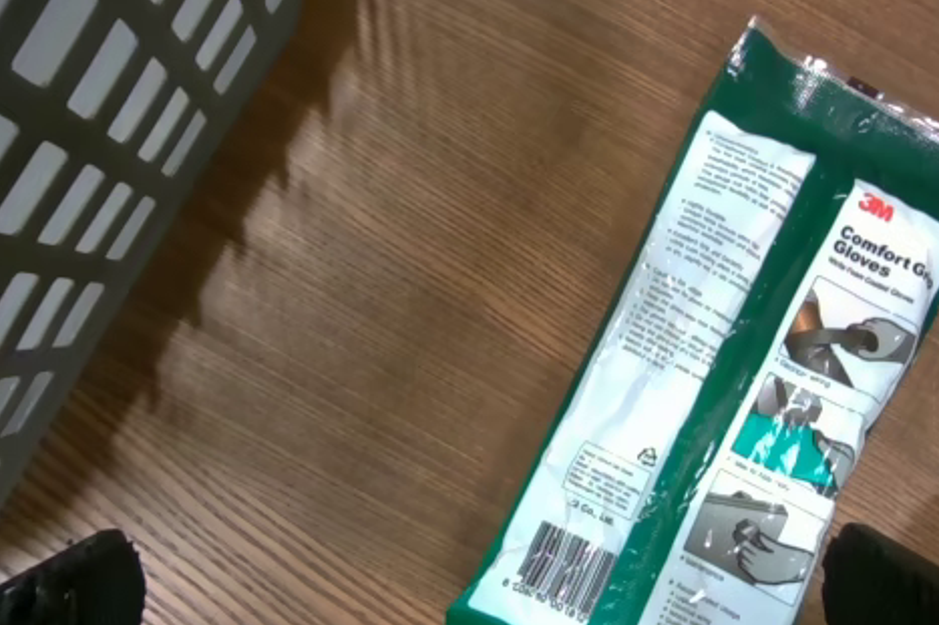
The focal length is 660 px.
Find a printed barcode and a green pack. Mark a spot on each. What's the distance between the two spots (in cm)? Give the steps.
Printed barcode: pixel (566, 567), depth ≈ 27.0 cm
Green pack: pixel (632, 595), depth ≈ 27.2 cm
Offset in the image plane ≈ 3.1 cm
Depth offset = 27.2 − 27.0 = 0.2 cm
Straight-line distance = √(offset in the image plane² + depth offset²) = √(3.1² + 0.2²) = 3.1 cm
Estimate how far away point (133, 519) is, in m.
0.280
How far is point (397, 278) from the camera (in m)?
0.290
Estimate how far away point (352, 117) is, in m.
0.293
